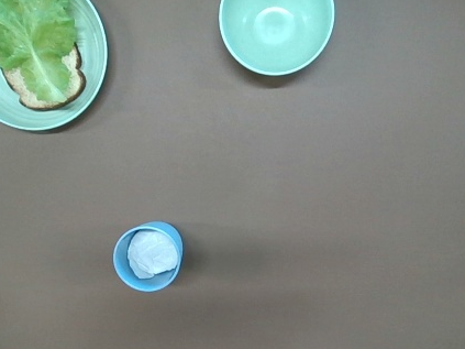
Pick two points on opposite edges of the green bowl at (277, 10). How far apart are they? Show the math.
True size ≈ 13.8 cm
Edges: (219, 15), (333, 15)
Size in pixels = 333 - 219 = 114 px
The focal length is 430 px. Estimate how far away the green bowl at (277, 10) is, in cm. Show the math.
Distance = focal length × true size / size in pixels = 430 × 13.8 / 114 = 52.1 cm
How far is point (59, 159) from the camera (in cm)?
59.0
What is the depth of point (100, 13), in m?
0.557
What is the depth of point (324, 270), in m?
0.603
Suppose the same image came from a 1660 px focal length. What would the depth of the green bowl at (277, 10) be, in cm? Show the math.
Distance = focal length × true size / size in pixels = 1660 × 13.8 / 114 = 200.9 cm
